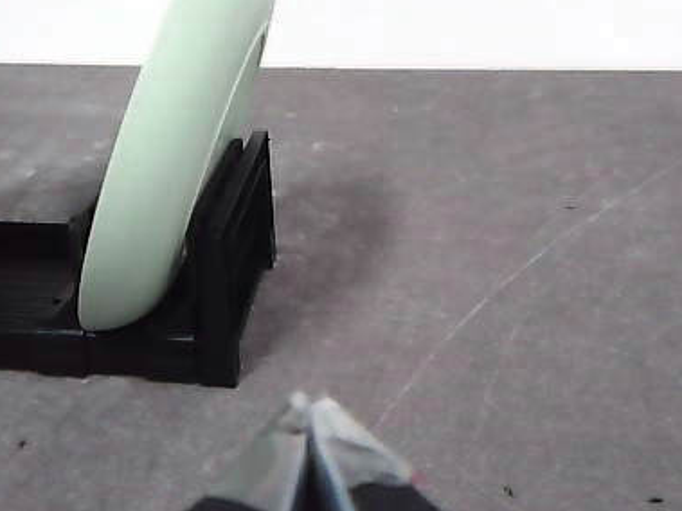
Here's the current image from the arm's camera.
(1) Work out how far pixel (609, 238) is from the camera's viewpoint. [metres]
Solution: I'd estimate 0.476 m.
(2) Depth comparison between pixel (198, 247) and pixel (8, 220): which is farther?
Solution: Pixel (8, 220) is farther.
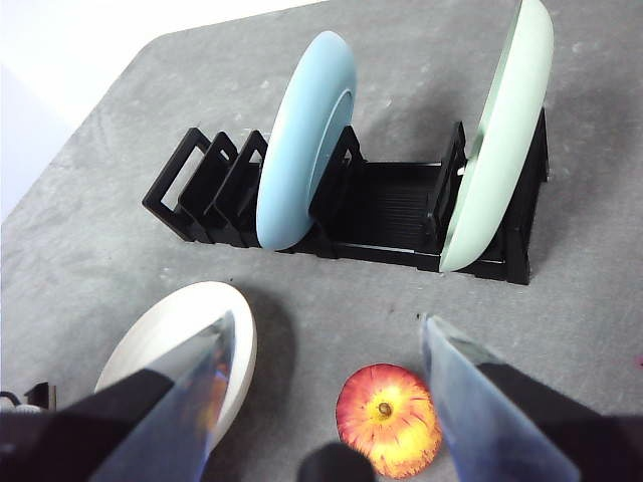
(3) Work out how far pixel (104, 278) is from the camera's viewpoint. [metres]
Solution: I'd estimate 0.587 m.
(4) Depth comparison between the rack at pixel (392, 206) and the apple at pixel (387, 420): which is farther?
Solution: The rack is farther.
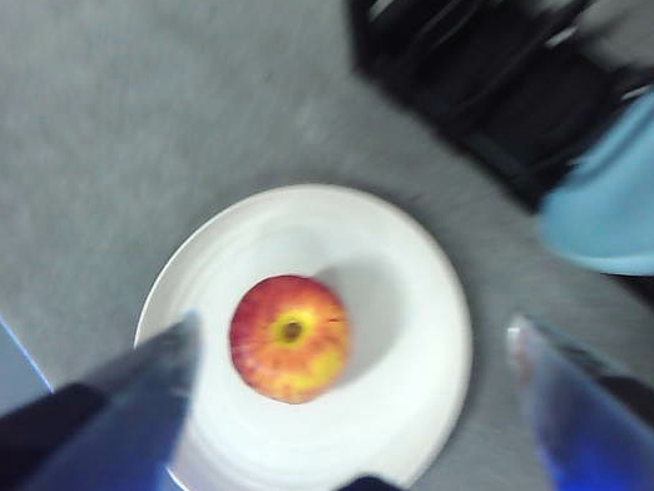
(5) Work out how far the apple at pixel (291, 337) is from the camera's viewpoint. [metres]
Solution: I'd estimate 0.299 m.
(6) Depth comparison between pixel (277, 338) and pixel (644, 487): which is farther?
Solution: Pixel (277, 338) is farther.
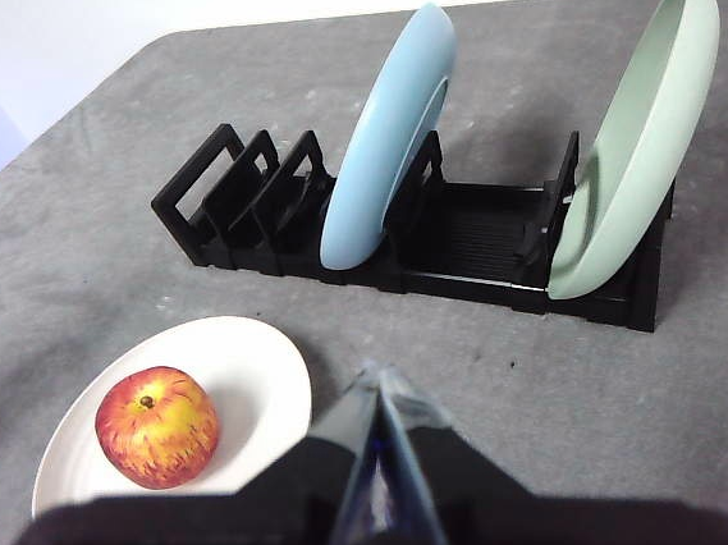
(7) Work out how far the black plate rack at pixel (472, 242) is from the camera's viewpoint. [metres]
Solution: I'd estimate 0.463 m.
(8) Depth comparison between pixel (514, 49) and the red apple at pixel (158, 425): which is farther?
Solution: Pixel (514, 49) is farther.
